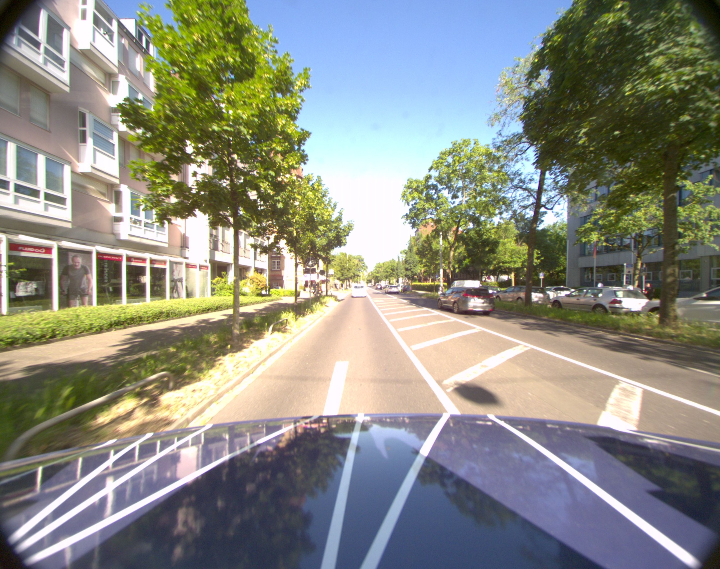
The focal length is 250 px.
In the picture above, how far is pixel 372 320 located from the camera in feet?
38.0

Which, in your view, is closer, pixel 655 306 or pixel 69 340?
pixel 69 340

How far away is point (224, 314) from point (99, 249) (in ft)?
21.6

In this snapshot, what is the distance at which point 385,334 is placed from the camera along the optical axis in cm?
836

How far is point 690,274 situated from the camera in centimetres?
2528

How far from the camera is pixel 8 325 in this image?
5969 millimetres

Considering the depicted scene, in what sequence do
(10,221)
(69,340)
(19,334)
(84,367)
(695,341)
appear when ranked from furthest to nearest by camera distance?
(10,221), (695,341), (69,340), (19,334), (84,367)

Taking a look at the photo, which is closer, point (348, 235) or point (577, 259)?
point (348, 235)

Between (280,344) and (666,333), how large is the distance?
36.0ft

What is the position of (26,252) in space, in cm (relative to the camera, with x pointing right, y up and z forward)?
(-1105, 114, 833)

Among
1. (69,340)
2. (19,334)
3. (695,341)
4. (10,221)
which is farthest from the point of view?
(10,221)

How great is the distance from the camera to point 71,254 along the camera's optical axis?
381 inches

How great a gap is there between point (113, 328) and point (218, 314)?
4847 millimetres

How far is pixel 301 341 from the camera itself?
7727mm

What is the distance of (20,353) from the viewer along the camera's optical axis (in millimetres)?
5190

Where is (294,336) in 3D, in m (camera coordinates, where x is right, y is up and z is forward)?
(-2.12, -1.56, 8.00)

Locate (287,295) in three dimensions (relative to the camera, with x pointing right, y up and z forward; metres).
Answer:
(-7.83, -0.82, 26.87)

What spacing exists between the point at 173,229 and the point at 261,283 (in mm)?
6776

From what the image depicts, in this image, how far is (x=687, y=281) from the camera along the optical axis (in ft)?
83.9

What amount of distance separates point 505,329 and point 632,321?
4.11m

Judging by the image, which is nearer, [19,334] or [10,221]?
[19,334]

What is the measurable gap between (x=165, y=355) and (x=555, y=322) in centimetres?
1321

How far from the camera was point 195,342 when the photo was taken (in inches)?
258
